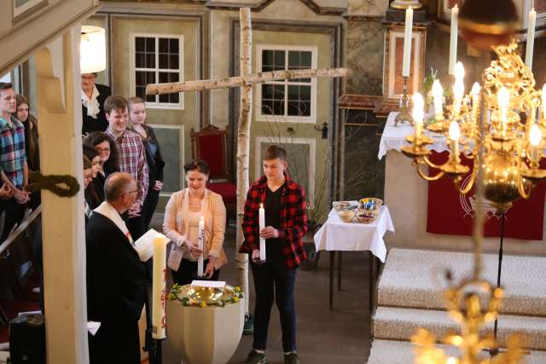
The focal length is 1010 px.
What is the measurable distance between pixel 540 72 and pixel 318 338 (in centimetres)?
417

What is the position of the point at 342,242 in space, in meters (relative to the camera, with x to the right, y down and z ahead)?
(0.55, 0.48, 8.03)

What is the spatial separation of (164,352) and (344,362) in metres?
1.30

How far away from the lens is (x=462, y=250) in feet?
28.7

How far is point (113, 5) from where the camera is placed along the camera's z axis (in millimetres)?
11672

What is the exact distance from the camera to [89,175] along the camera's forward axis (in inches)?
257

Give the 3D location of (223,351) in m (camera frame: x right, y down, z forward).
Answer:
(-0.32, 1.11, 6.55)

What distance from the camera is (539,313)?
7.53 metres

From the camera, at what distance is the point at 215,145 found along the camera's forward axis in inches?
444

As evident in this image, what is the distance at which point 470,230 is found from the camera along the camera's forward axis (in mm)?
8602

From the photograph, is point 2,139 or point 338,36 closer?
point 2,139

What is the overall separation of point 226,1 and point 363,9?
1678mm

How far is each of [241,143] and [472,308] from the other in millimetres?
5069

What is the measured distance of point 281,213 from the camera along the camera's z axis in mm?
6930

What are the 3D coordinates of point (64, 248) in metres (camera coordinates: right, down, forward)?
(-1.16, 0.37, 5.58)

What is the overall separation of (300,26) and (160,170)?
132 inches

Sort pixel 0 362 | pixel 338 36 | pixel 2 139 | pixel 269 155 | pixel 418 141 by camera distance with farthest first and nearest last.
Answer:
pixel 338 36, pixel 2 139, pixel 269 155, pixel 0 362, pixel 418 141

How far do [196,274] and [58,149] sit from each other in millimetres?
2124

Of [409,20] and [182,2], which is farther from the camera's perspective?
[182,2]

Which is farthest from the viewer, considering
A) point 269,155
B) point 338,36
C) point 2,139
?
point 338,36

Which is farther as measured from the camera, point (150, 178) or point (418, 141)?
point (150, 178)

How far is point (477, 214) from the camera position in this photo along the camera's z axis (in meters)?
2.30

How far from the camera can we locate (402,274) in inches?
318
